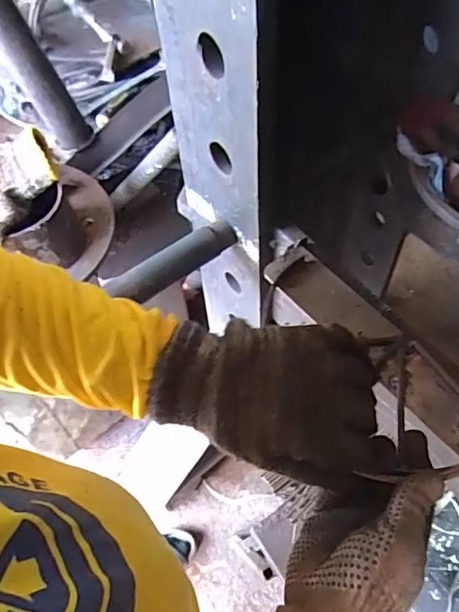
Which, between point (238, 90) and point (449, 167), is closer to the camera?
point (238, 90)

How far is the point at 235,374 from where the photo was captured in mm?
327

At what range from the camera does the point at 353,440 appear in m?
0.306

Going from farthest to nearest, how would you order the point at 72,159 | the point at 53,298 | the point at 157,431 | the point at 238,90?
the point at 157,431, the point at 72,159, the point at 238,90, the point at 53,298

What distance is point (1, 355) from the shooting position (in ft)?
1.095

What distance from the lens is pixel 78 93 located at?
0.881m

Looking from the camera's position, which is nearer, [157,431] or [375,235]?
[375,235]

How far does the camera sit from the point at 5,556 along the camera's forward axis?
0.811 feet

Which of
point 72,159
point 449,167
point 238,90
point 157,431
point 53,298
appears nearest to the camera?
point 53,298

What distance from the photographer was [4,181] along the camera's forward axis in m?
0.593

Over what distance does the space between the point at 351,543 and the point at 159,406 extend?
15.3 cm

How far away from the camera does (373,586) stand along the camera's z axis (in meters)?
0.278

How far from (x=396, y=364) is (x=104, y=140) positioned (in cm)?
58.1

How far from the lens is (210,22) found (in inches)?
14.70

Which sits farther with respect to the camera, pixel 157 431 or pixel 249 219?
pixel 157 431

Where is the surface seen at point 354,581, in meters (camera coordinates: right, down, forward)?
(0.077, 0.168, 0.282)

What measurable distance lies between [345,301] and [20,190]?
36.9 centimetres

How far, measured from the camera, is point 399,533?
0.295 m

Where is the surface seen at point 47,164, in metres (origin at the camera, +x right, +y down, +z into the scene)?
(-0.189, -0.146, 0.580)

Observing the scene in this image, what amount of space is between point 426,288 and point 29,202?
4.473ft

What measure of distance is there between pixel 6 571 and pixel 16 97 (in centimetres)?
79.3

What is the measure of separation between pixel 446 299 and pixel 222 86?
55.10 inches

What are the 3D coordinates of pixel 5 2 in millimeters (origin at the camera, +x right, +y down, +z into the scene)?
(-237, -326, 614)
